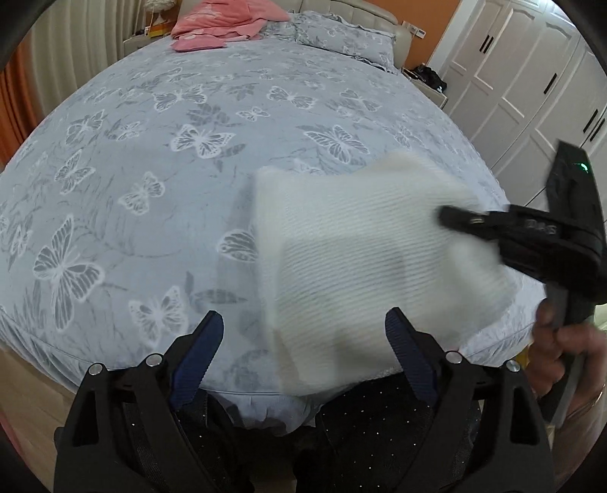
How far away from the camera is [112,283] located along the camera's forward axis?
0.199 metres

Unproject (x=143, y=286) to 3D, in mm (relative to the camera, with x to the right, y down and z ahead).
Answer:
(-174, 44, 210)

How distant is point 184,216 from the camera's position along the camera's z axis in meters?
0.267

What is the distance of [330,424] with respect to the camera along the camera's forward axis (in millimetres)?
191

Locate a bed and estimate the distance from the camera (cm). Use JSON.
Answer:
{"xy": [159, 159], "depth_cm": 30.4}

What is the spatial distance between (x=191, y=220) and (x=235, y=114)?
276mm

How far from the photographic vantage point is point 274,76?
22.73 inches

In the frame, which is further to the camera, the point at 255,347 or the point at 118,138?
the point at 118,138

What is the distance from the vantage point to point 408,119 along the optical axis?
2.157 feet

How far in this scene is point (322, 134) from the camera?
0.436 m

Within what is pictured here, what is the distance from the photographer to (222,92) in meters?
0.455

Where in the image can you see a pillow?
[341, 38]

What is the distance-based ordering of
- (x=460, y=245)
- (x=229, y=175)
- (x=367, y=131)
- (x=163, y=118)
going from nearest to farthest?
(x=460, y=245) → (x=229, y=175) → (x=163, y=118) → (x=367, y=131)

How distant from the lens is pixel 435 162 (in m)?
0.530

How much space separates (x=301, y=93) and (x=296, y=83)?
78 mm

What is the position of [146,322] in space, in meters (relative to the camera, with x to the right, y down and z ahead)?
(-0.161, 0.078, 0.193)

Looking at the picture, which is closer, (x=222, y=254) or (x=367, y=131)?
(x=222, y=254)

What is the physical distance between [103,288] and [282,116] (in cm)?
44.8

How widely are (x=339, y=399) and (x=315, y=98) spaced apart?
25.59 inches
